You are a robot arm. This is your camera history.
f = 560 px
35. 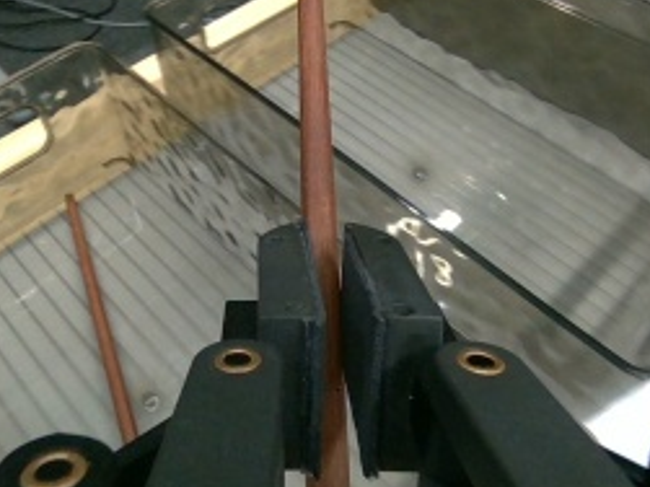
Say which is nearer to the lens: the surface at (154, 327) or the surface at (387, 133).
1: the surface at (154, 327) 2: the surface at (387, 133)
1: the surface at (154, 327)
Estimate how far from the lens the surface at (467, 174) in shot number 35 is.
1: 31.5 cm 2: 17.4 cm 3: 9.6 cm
1: 31.5 cm
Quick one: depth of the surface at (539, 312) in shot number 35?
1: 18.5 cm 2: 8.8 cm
1: 18.5 cm
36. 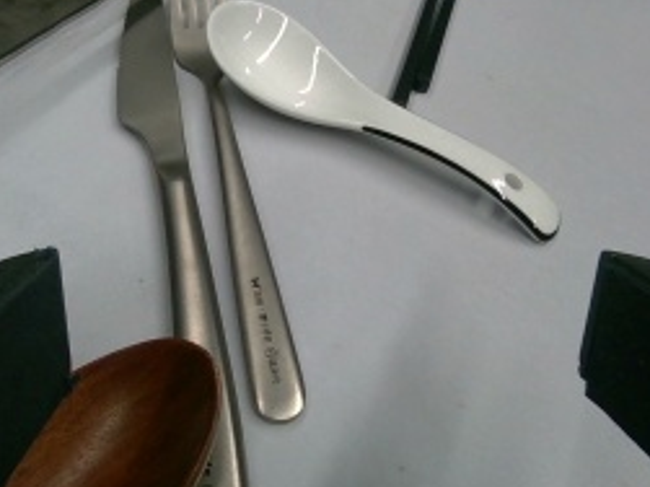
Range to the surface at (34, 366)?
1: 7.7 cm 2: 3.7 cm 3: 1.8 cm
1: 7.7 cm
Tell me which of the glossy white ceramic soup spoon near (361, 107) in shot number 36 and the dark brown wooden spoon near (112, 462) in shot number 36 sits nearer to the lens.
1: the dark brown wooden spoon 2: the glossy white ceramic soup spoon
1: the dark brown wooden spoon
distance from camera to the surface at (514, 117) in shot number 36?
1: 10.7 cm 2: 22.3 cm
2: 22.3 cm
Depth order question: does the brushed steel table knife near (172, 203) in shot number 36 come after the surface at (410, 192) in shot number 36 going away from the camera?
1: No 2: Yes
1: No
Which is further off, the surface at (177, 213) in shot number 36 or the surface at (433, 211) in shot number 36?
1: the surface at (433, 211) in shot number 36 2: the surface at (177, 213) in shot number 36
1: the surface at (433, 211) in shot number 36
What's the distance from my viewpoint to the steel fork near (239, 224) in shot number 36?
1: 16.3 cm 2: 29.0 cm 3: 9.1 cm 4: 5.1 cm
1: 16.3 cm
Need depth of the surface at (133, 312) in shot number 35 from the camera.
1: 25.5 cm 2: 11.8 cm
1: 25.5 cm
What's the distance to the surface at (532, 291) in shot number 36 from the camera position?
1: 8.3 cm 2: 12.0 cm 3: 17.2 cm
3: 17.2 cm
